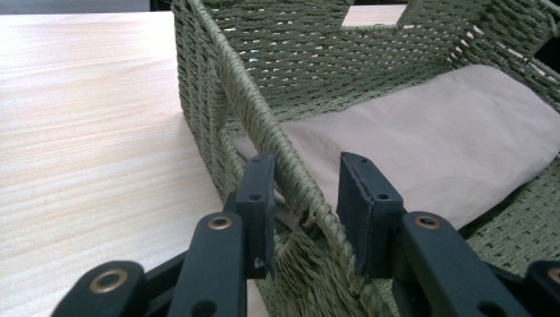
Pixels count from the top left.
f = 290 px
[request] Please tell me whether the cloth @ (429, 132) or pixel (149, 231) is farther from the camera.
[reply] The cloth @ (429, 132)
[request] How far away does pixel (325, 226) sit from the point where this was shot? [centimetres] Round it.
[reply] About 8 centimetres
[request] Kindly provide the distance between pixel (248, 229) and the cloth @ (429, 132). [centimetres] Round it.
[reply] About 22 centimetres
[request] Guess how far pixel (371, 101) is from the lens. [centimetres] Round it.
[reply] About 27 centimetres
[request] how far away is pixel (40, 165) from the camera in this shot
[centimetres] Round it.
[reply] About 20 centimetres
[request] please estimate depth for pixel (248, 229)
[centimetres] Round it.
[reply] About 8 centimetres
